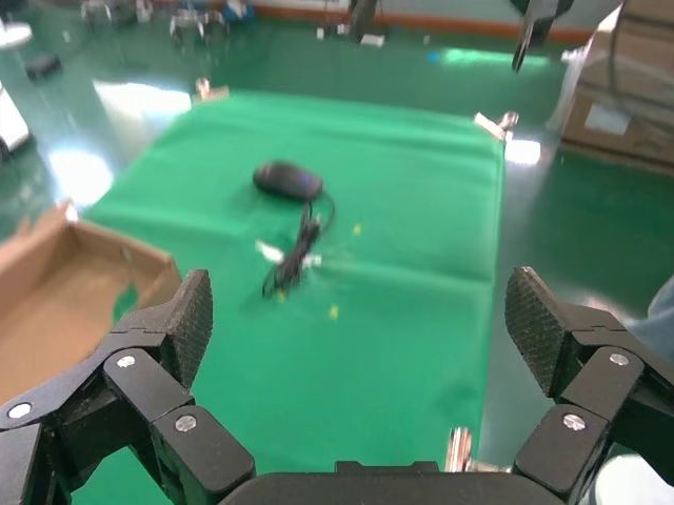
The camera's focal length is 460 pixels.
Q: Depth-wise, pixel [528, 147] or pixel [344, 280]: which comes first?
A: pixel [344, 280]
Q: Depth reading at pixel [309, 259]?
A: 59.6 centimeters
Q: Which is closer to where the photo was taken from, pixel [563, 105] or pixel [324, 204]?
A: pixel [324, 204]
Q: What is the true 3D distance from pixel [31, 433] to pixel [528, 147]?
A: 227.4 centimeters
